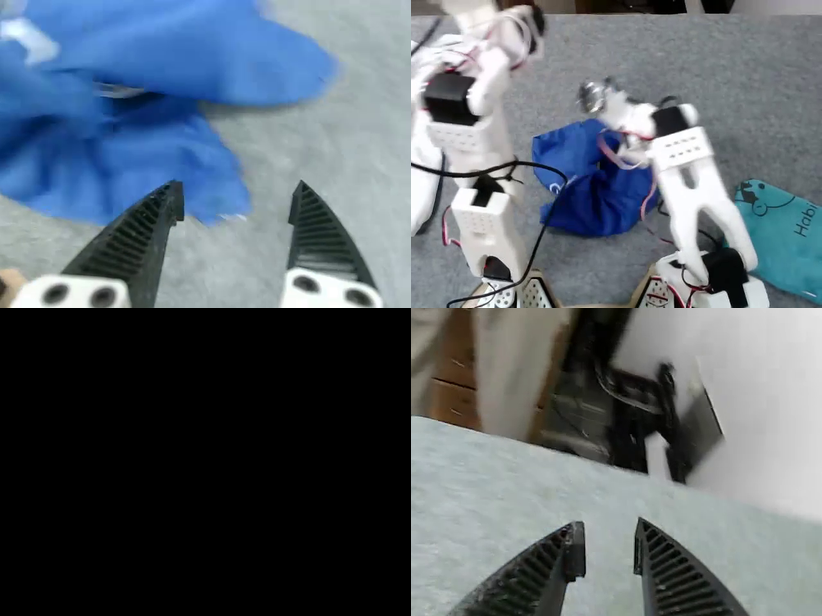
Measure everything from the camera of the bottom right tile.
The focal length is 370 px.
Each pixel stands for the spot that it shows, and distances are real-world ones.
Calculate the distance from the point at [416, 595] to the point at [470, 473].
0.157 m.

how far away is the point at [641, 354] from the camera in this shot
1.442 m.

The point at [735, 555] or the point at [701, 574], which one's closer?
The point at [701, 574].

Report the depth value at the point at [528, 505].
0.453 m.

